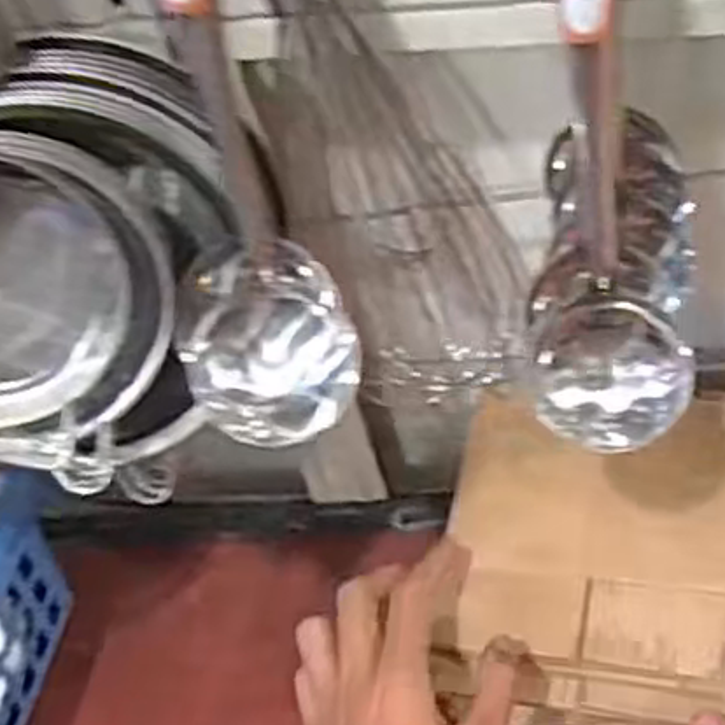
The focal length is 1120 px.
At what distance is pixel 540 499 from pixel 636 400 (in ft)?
0.59

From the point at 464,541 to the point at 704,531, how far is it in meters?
0.12

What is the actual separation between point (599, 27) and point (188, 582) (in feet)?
1.72

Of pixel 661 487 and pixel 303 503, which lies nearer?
pixel 661 487

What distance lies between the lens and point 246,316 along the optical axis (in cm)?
41.3

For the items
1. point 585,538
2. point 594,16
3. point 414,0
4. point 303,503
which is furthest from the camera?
point 303,503

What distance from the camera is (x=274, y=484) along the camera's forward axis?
78.0 centimetres

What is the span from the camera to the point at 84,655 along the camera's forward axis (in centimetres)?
74.7

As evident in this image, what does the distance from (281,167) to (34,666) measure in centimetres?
36.3

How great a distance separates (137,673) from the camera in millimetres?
732

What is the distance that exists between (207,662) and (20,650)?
107 mm

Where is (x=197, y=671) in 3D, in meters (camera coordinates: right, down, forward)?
(-0.097, 0.188, 0.729)

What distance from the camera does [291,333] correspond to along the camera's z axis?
0.43 m

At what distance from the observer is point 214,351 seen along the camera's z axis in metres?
0.42

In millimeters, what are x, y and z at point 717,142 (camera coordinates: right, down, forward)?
(175, -109, 532)

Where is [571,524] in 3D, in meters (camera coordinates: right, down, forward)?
(0.109, 0.084, 0.578)

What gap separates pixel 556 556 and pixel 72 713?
1.087 feet

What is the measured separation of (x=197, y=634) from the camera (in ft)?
2.43

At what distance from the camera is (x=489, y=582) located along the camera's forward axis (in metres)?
0.56

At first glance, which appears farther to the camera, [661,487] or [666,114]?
[661,487]

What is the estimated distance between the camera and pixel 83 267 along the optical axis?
16.70 inches

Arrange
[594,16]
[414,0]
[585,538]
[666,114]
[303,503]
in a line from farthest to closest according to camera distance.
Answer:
[303,503], [585,538], [666,114], [414,0], [594,16]

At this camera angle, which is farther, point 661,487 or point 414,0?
point 661,487
